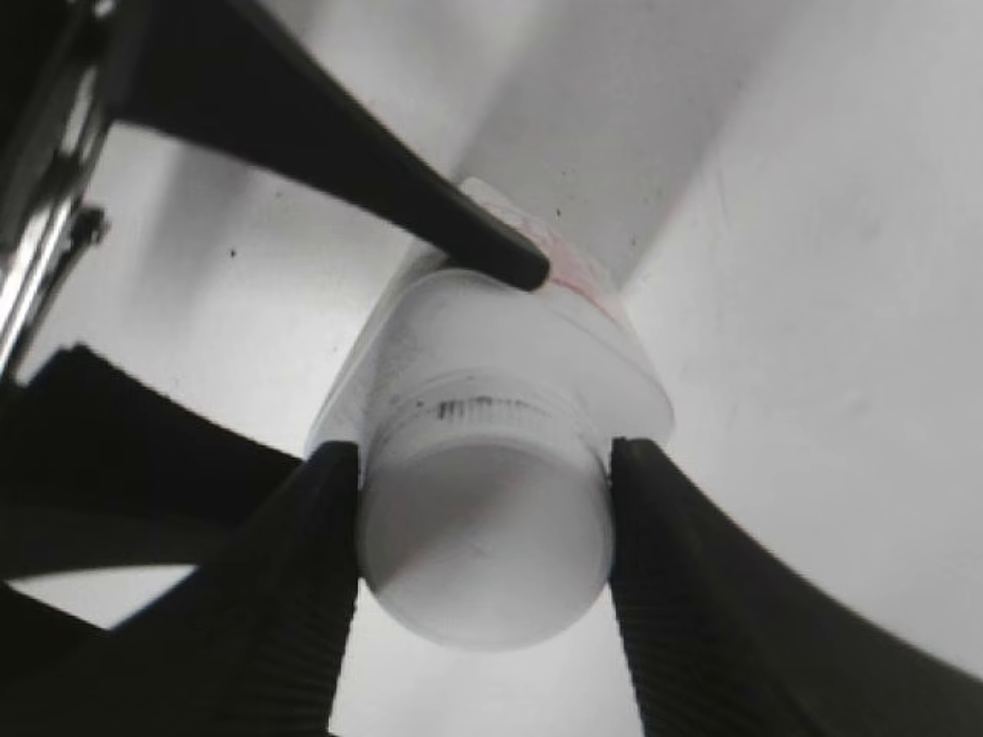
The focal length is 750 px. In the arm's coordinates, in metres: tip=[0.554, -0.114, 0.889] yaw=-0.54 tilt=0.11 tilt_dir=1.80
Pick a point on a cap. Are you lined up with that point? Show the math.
Cap: pixel (484, 538)
Spot straight below the gripper: (487, 498)
Gap right in the picture ~ 0.000 m
Gap up in the picture ~ 0.001 m
Picture right, in the arm's axes = (cos(yaw), sin(yaw)) = (cos(-0.54), sin(-0.54)) = (0.858, -0.514)
Picture up, in the arm's axes = (-sin(yaw), cos(yaw)) = (0.514, 0.858)
Move = gap right * picture right + gap up * picture up = 0.000 * (0.858, -0.514) + 0.001 * (0.514, 0.858) = (0.001, 0.001) m
Target = tip + move = (0.554, -0.114) + (0.001, 0.001) = (0.555, -0.113) m
Distance to move = sqrt(0.001**2 + 0.001**2) = 0.001 m
Lined up (within 0.02 m)? 0.001 < 0.02, so yes
